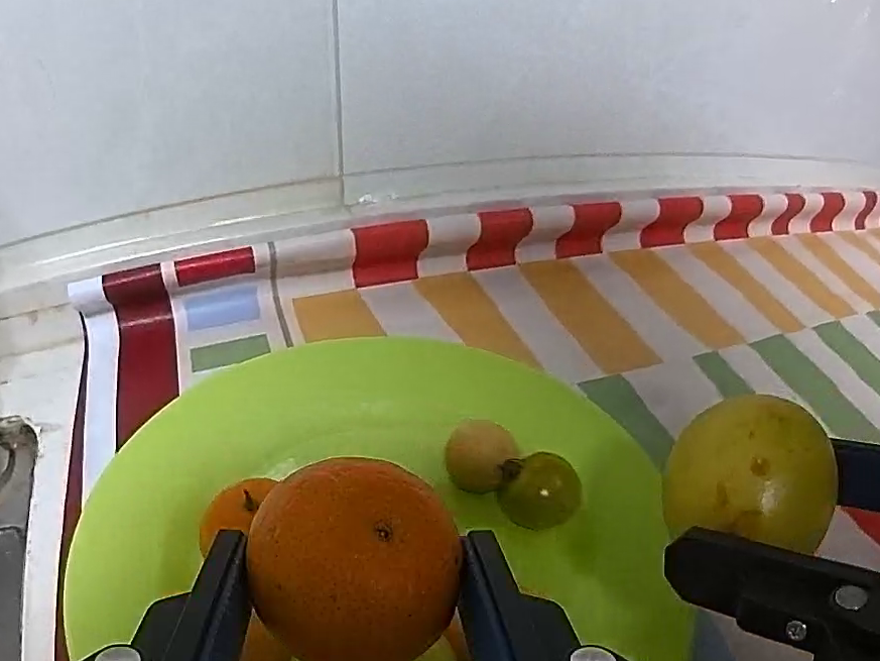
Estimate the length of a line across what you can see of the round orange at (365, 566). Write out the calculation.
True span ≈ 3.8 cm
Edge pixels: (248, 566), (460, 566)
Span in pixels = 460 - 248 = 212 px
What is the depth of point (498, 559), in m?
0.11
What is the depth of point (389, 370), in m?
0.28
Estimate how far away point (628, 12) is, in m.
0.30
